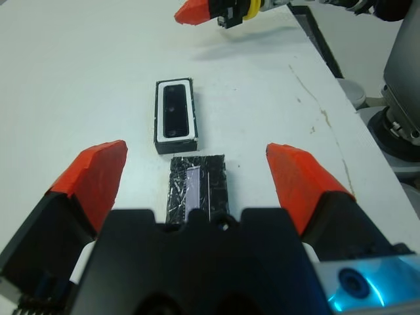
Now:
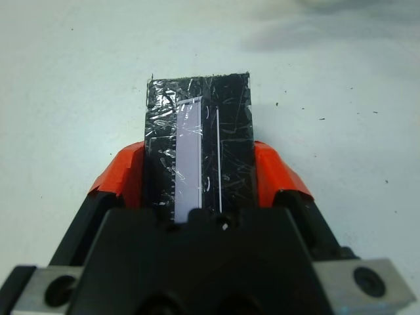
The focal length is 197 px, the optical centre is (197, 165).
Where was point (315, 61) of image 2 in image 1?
[231, 64]
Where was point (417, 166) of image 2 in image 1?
[270, 99]
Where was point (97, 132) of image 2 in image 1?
[126, 100]
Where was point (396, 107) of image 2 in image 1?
[264, 79]
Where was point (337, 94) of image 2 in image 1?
[239, 76]
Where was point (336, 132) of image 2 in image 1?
[236, 90]
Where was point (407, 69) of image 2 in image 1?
[274, 63]
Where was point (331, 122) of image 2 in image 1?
[234, 87]
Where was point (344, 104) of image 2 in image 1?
[241, 80]
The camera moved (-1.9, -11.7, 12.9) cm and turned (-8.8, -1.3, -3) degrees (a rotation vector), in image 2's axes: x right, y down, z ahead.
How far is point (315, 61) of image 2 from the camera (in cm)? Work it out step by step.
Same point in image 1: (231, 64)
Lens distortion: small
Corrected for the turn = (231, 64) rotated by (8.8, 1.3, 3) degrees = (246, 24)
Shift in x = 246 - 315 = -69 px
Pixels from centre = 246 - 197 = 49 px
Depth = (focal length * move right - pixels from centre * move ahead) / shift = (197 * (-1.9) - 49 * 12.9) / (-69) = (-374.3 - 632.1) / (-69) = -1006.4 / (-69) = 14.6 cm
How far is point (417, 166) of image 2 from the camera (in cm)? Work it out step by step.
Same point in image 1: (270, 99)
Lens distortion: too large to triangulate
Depth ~ 10.6 cm
